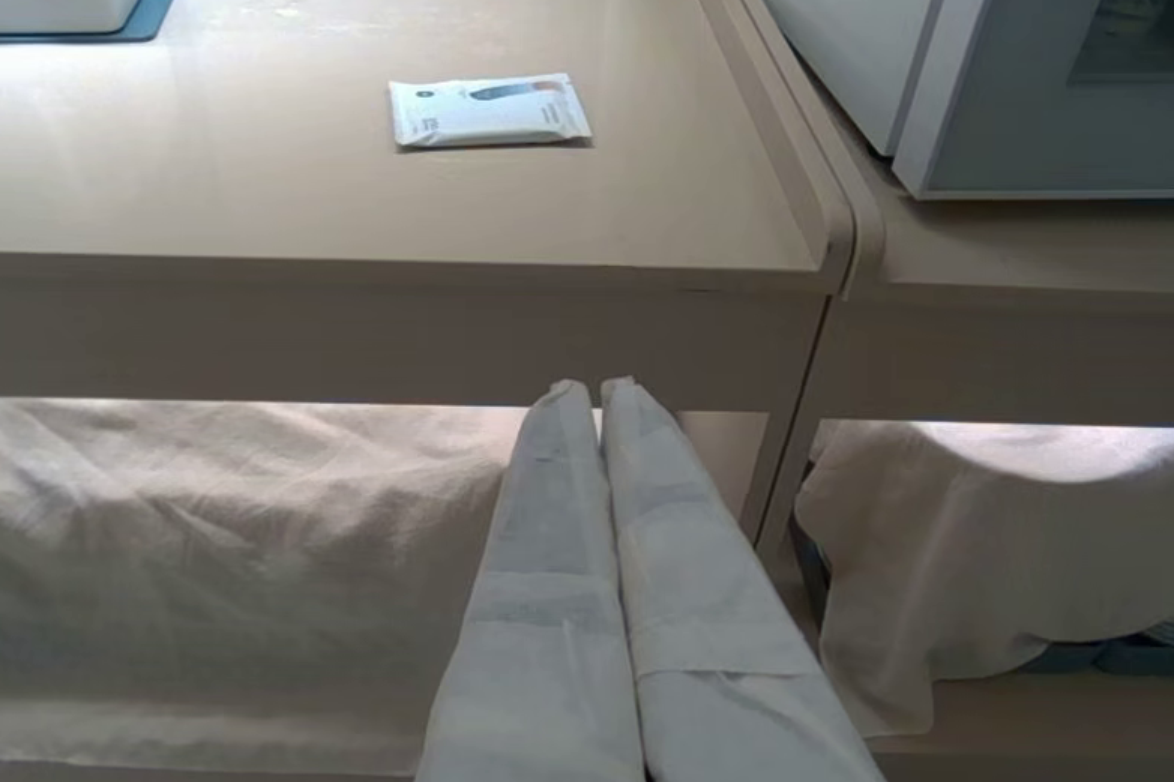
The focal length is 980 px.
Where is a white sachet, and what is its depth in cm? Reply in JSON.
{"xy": [469, 110], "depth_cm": 64.7}
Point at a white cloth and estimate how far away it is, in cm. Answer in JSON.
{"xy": [155, 580], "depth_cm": 85.2}
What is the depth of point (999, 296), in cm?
53.0
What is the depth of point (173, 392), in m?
0.580
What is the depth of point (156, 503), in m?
0.839
